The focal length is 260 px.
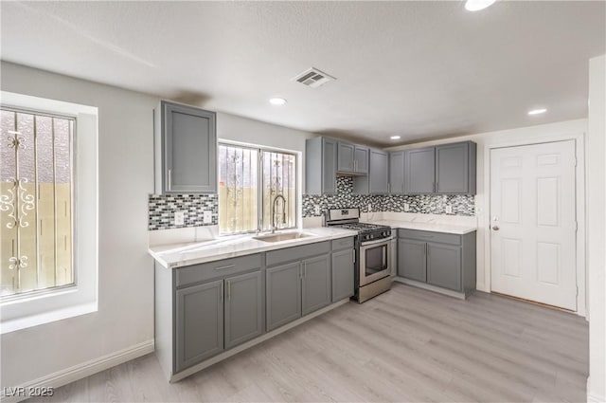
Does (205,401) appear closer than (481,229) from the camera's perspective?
Yes

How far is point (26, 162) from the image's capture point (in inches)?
76.3

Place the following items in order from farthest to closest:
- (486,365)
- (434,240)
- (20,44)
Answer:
(434,240) → (486,365) → (20,44)

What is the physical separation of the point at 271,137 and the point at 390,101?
1441 millimetres

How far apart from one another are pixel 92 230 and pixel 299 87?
2102 mm

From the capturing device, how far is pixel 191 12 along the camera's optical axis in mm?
1256

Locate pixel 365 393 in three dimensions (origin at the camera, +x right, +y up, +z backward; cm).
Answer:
(44, -134, -181)

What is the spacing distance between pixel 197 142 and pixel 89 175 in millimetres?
901

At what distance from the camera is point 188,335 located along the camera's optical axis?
6.40 ft

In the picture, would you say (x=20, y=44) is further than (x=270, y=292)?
No

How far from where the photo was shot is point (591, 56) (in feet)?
5.43

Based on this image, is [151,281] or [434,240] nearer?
[151,281]

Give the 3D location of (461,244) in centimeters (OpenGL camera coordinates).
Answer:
(207, -56, -339)

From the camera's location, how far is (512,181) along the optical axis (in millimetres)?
3459

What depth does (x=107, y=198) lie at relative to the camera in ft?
6.83

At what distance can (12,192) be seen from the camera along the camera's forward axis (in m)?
1.88

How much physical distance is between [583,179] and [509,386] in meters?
2.57

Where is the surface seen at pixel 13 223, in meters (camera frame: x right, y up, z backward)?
(-2.10, -0.16, -1.89)

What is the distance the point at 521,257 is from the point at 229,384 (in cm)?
377

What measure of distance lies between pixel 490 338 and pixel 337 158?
2.56m

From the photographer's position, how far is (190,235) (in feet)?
8.46

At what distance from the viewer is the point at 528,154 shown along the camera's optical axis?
3334mm

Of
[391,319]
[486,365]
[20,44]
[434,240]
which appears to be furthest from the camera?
[434,240]
